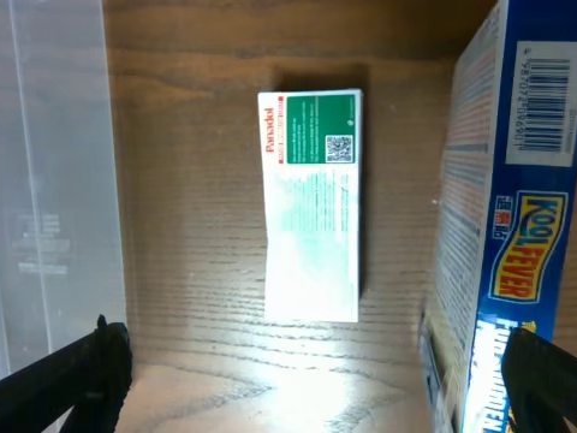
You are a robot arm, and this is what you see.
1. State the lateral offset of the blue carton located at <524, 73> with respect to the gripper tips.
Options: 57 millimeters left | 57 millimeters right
57 millimeters right
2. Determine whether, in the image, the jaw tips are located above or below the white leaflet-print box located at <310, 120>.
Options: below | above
below
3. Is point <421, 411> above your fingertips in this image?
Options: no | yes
no
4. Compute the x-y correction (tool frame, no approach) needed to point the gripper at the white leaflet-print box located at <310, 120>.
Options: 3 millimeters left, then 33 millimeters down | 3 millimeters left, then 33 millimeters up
3 millimeters left, then 33 millimeters up
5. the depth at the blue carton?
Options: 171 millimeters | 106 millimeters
106 millimeters
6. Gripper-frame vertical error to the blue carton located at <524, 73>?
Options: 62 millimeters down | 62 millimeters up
62 millimeters up
